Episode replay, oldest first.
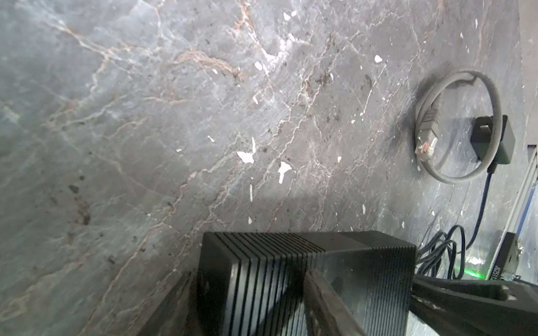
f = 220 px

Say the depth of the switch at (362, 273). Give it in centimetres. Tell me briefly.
Close to 12.2 cm.

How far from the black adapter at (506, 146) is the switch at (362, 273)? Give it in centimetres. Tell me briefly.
~28.2 cm

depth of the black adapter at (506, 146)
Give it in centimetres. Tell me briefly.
Maybe 27.7 cm.

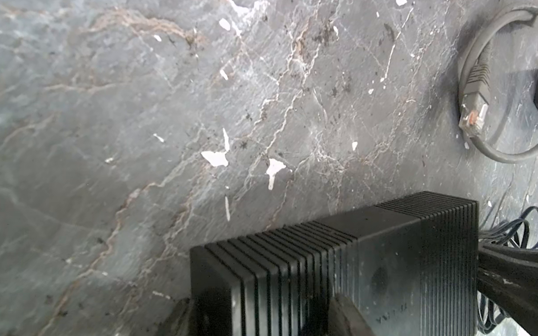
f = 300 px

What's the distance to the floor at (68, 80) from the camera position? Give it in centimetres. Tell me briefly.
Looks like 7.6 cm.

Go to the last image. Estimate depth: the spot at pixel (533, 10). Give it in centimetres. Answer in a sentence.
The depth is 20.8 cm.

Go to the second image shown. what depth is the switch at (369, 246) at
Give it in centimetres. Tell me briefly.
Approximately 10.7 cm.

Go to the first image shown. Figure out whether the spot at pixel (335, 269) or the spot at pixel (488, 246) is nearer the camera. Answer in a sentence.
I'd say the spot at pixel (335, 269).

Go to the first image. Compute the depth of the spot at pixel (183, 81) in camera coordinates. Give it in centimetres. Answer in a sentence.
It's 8.7 cm away.

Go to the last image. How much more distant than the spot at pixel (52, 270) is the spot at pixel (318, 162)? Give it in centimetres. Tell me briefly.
4.9 cm.

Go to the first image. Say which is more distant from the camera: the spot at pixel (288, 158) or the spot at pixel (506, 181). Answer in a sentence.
It's the spot at pixel (506, 181).

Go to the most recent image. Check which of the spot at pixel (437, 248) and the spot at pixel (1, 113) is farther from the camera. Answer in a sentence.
The spot at pixel (437, 248) sits farther back.

